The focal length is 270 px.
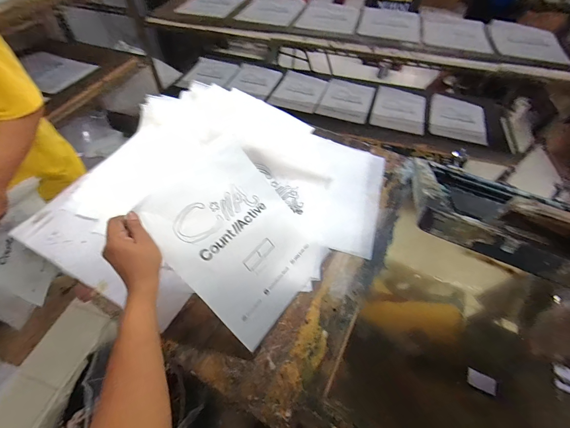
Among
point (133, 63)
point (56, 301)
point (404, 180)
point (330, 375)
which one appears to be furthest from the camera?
point (133, 63)

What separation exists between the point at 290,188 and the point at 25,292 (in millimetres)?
823

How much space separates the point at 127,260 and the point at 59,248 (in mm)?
321

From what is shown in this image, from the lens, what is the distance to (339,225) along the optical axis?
2.197 feet

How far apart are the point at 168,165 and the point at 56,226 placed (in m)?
0.29

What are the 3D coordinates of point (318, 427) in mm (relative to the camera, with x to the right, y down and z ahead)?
(53, 339, 433)

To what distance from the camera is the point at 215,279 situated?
19.25 inches

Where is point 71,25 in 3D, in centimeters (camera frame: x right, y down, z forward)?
(-118.7, -104.7, 151.7)

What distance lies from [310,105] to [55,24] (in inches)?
58.56

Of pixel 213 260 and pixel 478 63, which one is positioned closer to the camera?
pixel 213 260

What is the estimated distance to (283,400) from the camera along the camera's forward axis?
45.3 cm

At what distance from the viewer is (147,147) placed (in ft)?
2.49

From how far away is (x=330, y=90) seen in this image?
5.268ft

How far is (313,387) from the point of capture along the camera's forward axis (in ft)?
1.53

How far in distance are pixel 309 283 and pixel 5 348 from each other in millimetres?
1527

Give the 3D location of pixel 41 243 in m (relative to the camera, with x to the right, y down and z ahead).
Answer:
(-0.543, 0.065, 0.609)

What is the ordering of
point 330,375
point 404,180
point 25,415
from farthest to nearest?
point 25,415 → point 404,180 → point 330,375

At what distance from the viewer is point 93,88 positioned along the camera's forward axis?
4.518 ft

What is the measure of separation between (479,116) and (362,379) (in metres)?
1.50

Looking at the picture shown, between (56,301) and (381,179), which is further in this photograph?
(56,301)

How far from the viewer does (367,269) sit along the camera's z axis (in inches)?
23.51

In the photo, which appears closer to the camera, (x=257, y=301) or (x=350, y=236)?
(x=257, y=301)

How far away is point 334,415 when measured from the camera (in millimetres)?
444
